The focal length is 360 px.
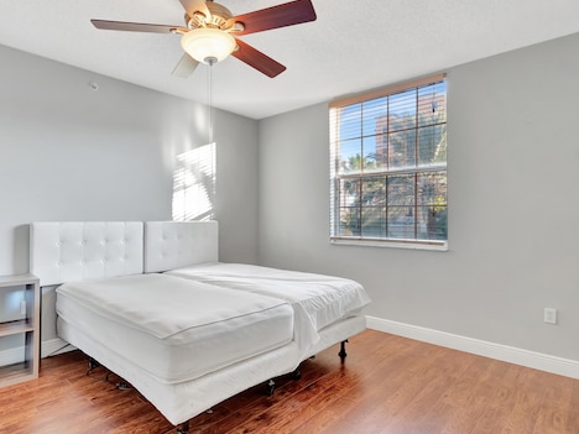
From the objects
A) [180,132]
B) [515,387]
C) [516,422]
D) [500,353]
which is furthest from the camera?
[180,132]

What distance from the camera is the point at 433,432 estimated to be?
6.58 ft

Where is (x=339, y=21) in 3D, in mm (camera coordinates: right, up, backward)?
(331, 1322, -2446)

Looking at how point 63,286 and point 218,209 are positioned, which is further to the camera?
point 218,209

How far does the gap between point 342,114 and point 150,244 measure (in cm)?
250

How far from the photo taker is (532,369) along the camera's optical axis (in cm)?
287

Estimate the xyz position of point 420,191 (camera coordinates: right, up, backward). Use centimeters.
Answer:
(123, 25, -349)

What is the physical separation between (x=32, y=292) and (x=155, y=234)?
3.87 ft

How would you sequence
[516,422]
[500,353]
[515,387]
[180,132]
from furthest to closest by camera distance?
[180,132]
[500,353]
[515,387]
[516,422]

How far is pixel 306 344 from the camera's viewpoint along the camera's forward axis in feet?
7.89

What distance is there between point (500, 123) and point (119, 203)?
345 cm

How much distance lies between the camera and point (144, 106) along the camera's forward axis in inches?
141

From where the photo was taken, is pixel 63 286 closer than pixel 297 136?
Yes

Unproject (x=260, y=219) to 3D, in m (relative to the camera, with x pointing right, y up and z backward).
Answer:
(-0.41, -0.03, -4.86)

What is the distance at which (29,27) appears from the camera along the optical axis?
2397 millimetres

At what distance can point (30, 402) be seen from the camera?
2.15 m

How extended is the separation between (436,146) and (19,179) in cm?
358

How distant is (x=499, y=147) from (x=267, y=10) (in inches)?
90.3

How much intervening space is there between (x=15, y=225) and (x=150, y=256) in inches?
44.9

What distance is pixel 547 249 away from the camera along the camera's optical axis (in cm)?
285

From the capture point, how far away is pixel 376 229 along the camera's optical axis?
3793 millimetres

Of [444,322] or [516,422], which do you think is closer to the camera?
[516,422]

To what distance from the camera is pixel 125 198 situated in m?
3.42
